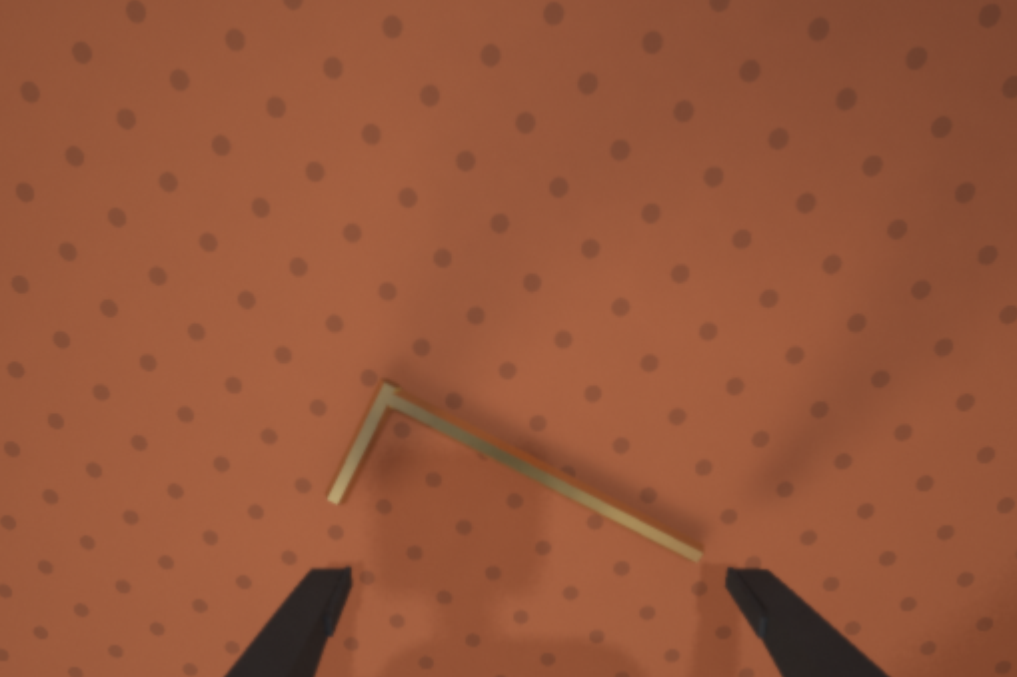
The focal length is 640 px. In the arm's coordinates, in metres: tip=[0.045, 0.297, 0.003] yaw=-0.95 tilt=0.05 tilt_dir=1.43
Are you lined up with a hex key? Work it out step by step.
Hex key: pixel (498, 454)
Where the gripper would land: (536, 544)
Error right in the image ≈ -0.009 m
Error up in the image ≈ 0.025 m
Image right, in the arm's axes = (cos(yaw), sin(yaw)) = (cos(-0.95), sin(-0.95)) = (0.582, -0.813)
Image up, in the arm's axes = (-sin(yaw), cos(yaw)) = (0.813, 0.582)
Move = error right · image right + error up · image up = -0.009 · (0.582, -0.813) + 0.025 · (0.813, 0.582) = (0.015, 0.022) m
New position = tip + move = (0.045, 0.297) + (0.015, 0.022) = (0.060, 0.319) m
Length of the move = √(0.015² + 0.022²) = 0.027 m
Lined up (within 0.02 m)? 0.027 ≥ 0.02, so no
